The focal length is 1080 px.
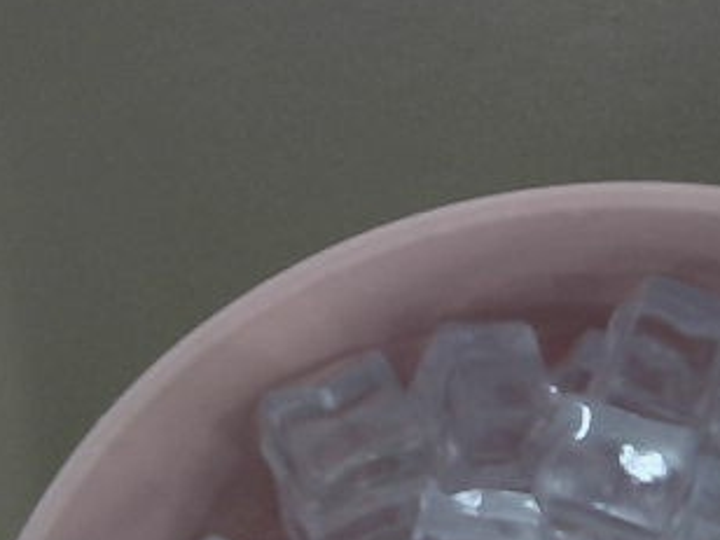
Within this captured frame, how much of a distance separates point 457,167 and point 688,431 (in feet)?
0.33

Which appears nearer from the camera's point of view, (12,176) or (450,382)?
(450,382)

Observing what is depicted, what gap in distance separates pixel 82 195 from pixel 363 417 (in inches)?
4.82

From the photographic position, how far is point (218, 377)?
0.17 m

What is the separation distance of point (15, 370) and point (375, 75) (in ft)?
0.38

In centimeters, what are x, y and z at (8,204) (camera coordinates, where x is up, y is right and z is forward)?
(1.6, -8.9, 28.3)

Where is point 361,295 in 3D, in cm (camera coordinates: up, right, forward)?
(-0.4, 0.0, 16.6)

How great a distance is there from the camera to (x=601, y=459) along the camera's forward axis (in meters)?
0.18

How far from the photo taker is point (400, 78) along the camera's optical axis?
0.26m

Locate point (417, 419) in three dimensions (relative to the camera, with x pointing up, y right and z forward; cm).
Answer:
(-2.6, 1.0, 18.9)

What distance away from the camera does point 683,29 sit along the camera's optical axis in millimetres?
243

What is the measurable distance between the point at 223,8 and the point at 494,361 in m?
0.13

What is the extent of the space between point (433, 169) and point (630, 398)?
95mm

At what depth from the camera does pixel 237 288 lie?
0.874 ft

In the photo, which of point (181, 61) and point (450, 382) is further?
point (181, 61)

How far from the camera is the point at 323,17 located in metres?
0.27

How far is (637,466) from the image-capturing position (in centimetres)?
17.4

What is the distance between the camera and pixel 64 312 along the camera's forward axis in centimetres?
27.7

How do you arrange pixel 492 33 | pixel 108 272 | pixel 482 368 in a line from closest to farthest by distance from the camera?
pixel 482 368 → pixel 492 33 → pixel 108 272

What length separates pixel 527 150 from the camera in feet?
0.82

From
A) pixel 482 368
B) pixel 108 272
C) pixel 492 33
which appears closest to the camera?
pixel 482 368

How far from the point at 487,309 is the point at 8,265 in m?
0.15

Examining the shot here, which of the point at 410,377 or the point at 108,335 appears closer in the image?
the point at 410,377
